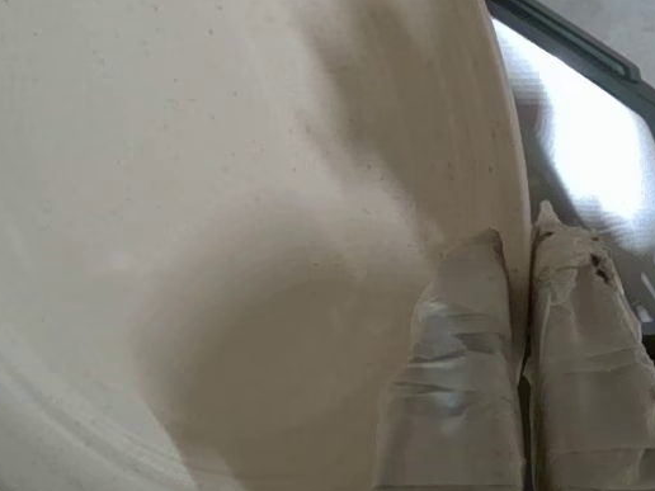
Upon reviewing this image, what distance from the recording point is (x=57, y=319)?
23.3cm

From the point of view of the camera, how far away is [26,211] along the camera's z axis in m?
0.231

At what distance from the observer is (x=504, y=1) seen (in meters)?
0.456

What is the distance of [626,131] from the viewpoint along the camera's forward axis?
43.3 centimetres

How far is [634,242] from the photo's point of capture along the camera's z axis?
443 mm

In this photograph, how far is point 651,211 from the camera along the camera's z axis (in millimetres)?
436

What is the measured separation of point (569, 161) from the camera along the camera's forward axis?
447 millimetres

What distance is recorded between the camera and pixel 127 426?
0.756 ft

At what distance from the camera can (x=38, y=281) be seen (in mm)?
233
